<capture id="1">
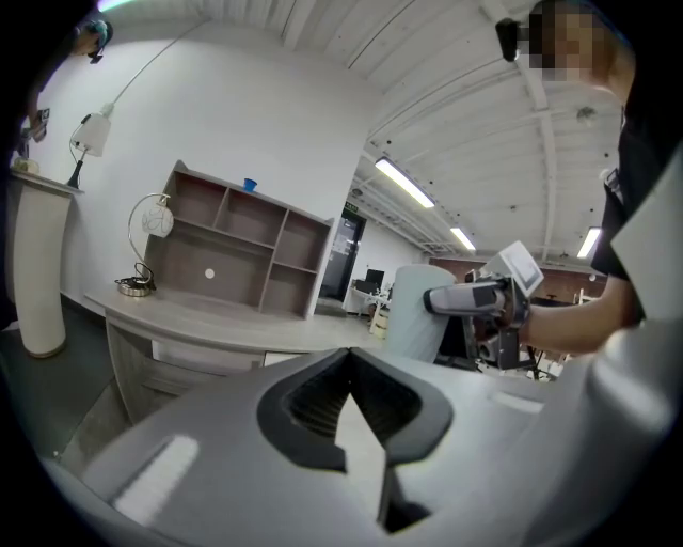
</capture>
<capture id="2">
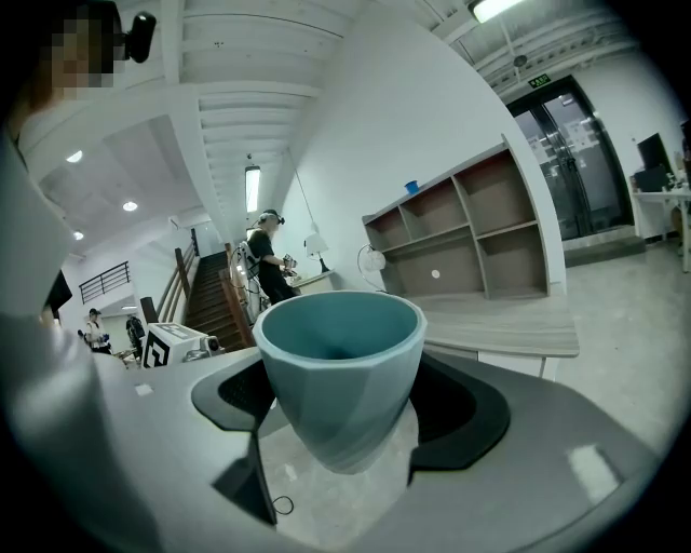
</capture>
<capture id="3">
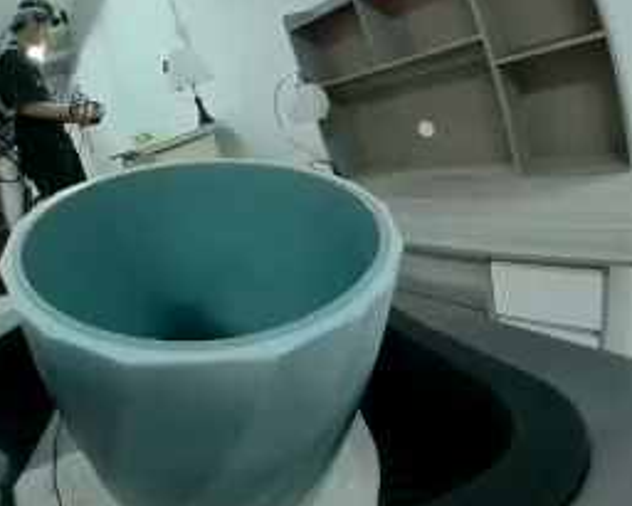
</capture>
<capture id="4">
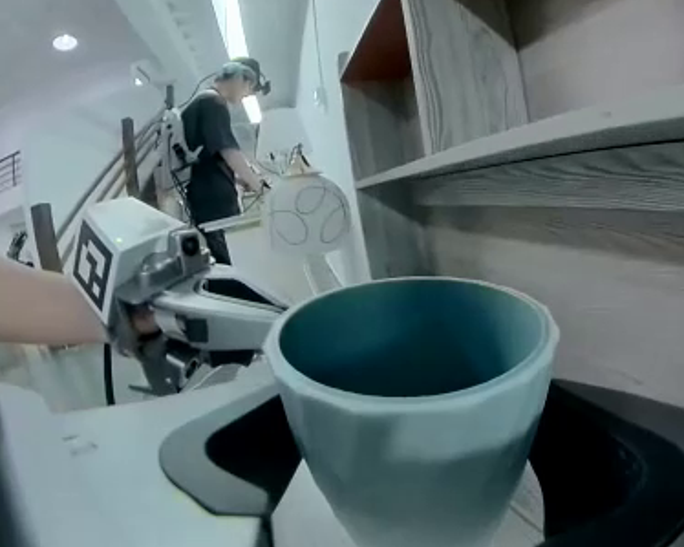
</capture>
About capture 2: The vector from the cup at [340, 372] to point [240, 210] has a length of 3.7 metres.
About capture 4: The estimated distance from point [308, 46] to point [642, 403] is 2.3 metres.
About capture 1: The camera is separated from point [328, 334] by 0.8 metres.
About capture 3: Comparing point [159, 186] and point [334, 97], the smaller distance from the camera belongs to point [159, 186].
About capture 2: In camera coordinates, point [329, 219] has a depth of 1.6 metres.
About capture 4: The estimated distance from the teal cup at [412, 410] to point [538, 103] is 0.3 metres.
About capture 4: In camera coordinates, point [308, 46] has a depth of 1.6 metres.
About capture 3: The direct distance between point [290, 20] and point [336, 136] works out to 0.4 metres.
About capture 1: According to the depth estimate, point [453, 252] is 4.7 metres from the camera.
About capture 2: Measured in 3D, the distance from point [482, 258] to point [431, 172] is 0.5 metres.
